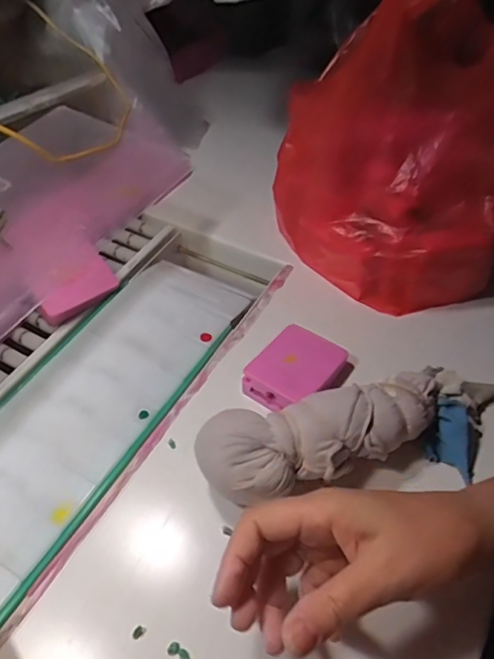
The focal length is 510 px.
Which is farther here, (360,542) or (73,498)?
(73,498)

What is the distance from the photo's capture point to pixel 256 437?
0.34 metres

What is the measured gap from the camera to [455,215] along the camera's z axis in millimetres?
436

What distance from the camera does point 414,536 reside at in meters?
0.25

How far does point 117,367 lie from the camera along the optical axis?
1.437 ft

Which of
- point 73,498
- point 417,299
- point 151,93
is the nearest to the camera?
point 73,498

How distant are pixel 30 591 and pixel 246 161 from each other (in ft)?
1.85

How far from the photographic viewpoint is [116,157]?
0.53m

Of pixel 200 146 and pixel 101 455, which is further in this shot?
pixel 200 146

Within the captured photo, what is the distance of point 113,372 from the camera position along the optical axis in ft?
1.42

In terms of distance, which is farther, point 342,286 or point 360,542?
point 342,286

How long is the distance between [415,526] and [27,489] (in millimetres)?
268

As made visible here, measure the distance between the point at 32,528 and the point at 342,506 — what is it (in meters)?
0.22

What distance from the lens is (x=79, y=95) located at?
0.55 metres

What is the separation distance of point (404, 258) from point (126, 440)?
10.96 inches

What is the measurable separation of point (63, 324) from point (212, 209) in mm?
235

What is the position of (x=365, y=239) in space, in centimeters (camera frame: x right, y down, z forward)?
(10.2, -7.8, 45.6)

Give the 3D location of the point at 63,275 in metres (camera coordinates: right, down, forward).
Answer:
(-0.176, -0.052, 0.485)

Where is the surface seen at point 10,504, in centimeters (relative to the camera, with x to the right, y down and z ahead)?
(-17.1, 12.6, 35.6)

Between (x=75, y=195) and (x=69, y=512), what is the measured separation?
33.6 cm

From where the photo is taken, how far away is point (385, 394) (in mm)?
370

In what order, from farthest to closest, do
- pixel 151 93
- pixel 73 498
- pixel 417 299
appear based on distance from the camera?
pixel 151 93, pixel 417 299, pixel 73 498

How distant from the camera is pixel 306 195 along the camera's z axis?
19.53 inches
